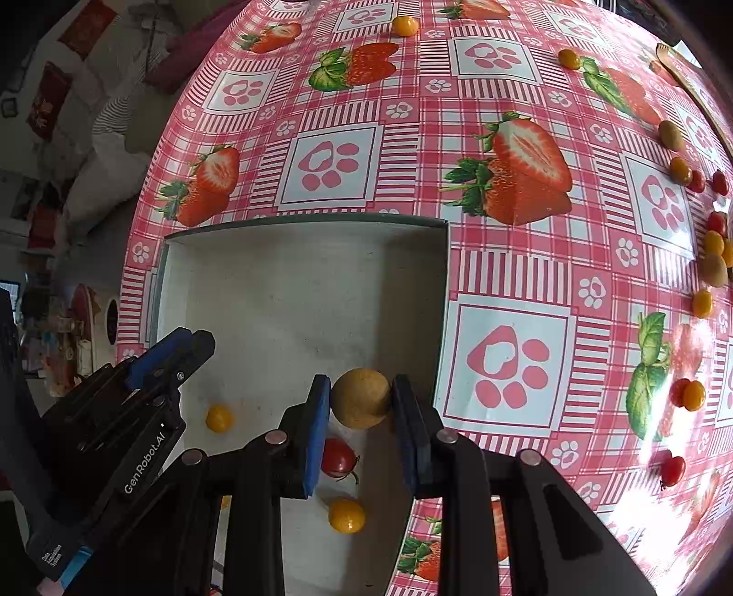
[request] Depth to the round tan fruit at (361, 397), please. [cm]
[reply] Looks like 10.8 cm.
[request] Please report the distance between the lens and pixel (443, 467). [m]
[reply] 0.067 m.
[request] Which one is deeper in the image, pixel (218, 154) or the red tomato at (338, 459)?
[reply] Pixel (218, 154), I'd say.
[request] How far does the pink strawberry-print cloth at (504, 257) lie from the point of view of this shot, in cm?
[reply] Depth: 13.9 cm.
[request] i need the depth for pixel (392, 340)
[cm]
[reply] Approximately 15.4 cm.
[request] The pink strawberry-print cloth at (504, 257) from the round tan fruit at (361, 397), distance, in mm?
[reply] I'd say 106 mm.
